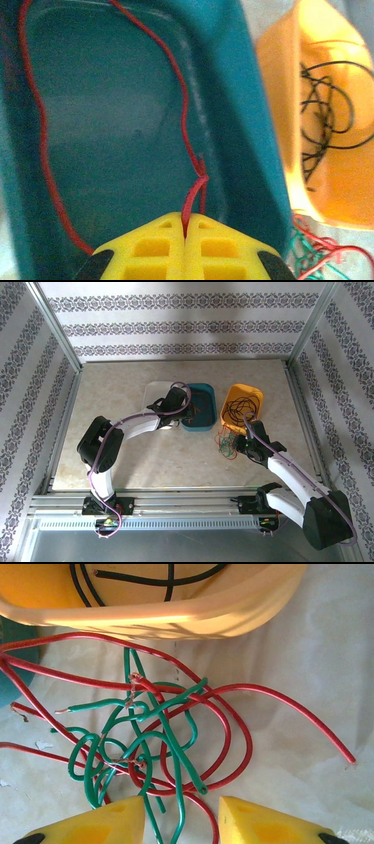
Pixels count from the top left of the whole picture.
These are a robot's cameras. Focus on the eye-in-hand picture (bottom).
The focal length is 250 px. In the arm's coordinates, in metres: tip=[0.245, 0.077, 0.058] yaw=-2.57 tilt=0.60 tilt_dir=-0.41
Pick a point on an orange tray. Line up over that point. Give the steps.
Orange tray: pixel (168, 611)
Spot straight below the gripper: (211, 781)
Offset right in the image ≈ 0.002 m
Offset up in the image ≈ 0.069 m
Image right, in the arm's axes = (cos(yaw), sin(yaw)) = (cos(-2.57), sin(-2.57)) = (-0.841, -0.541)
Image up, in the arm's axes = (-sin(yaw), cos(yaw)) = (0.541, -0.841)
Move = offset right × image right + offset up × image up = 0.002 × (-0.841, -0.541) + 0.069 × (0.541, -0.841) = (0.036, -0.059) m
New position = tip + move = (0.245, 0.077) + (0.036, -0.059) = (0.281, 0.018) m
Length of the move = √(0.036² + (-0.059)²) = 0.069 m
Lined up before moving (within 0.02 m)? 0.069 ≥ 0.02, so no
